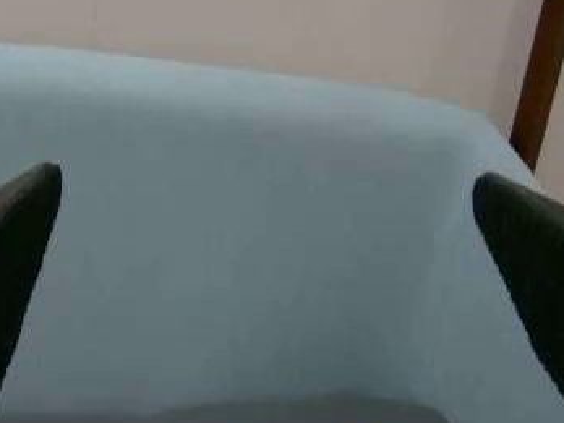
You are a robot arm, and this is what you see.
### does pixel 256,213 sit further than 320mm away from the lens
Yes

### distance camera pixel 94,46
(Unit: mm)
752mm

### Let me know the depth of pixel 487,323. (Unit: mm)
831mm

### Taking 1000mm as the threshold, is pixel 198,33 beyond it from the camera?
No

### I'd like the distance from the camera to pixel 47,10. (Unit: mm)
716mm

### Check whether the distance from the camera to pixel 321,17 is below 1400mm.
Yes

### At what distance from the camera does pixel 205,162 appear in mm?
724mm

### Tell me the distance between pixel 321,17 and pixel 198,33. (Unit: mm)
207mm

